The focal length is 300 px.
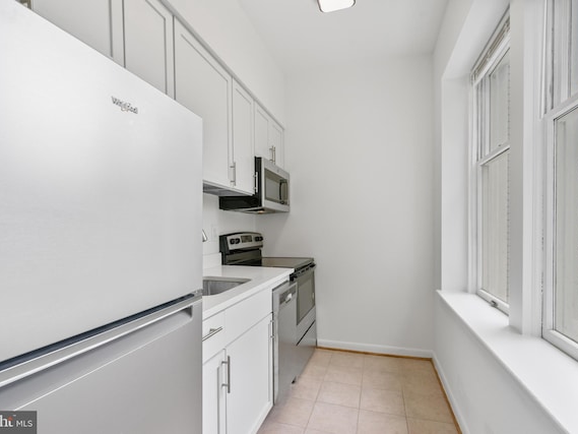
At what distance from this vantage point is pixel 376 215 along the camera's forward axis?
2832mm

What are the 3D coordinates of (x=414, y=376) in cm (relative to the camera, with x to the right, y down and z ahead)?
(103, 130, 240)

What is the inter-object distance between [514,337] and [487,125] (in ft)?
4.67

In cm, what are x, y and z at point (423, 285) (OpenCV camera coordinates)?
(123, 62, 271)

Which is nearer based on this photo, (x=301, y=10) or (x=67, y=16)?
(x=67, y=16)

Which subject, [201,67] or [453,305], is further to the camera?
[453,305]

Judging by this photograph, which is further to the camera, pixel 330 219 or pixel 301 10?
pixel 330 219

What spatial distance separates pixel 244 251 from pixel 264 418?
125 cm

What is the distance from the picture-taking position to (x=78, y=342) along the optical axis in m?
0.59

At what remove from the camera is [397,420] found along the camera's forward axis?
1.87 metres

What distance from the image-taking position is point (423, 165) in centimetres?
271

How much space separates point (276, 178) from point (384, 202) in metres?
1.05

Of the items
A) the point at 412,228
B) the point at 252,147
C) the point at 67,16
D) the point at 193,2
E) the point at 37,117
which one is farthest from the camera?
the point at 412,228

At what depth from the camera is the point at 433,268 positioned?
2674 millimetres

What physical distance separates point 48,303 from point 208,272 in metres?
1.52

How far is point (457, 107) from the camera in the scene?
2277 mm

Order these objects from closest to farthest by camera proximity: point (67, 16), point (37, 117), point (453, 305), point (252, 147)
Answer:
point (37, 117)
point (67, 16)
point (453, 305)
point (252, 147)

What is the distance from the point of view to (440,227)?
232 cm

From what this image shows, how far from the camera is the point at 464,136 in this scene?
7.39 ft

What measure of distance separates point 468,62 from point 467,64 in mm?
29

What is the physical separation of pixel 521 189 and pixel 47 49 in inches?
63.4

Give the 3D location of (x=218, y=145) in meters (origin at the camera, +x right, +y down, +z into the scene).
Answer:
(-0.41, -0.42, 1.76)

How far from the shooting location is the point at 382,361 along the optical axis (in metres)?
2.68
